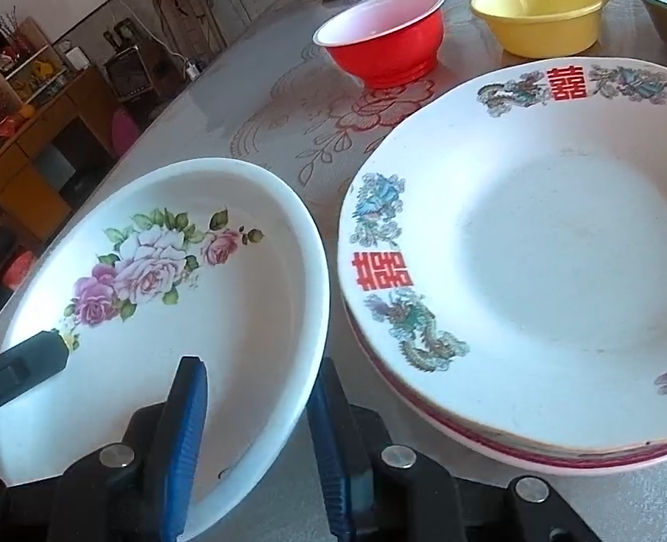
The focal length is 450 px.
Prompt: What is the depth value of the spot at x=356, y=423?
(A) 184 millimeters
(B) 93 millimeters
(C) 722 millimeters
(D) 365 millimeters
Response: (B) 93 millimeters

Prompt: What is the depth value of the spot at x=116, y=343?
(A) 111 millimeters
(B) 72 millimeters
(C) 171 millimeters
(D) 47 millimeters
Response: (C) 171 millimeters

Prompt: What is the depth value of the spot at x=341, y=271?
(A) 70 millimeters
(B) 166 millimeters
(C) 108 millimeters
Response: (B) 166 millimeters

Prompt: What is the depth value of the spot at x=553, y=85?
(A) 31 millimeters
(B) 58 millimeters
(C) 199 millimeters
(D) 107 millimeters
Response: (C) 199 millimeters

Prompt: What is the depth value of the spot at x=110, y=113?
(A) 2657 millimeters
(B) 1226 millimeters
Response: (A) 2657 millimeters

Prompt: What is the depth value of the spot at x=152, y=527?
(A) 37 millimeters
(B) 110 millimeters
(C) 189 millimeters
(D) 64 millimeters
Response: (D) 64 millimeters

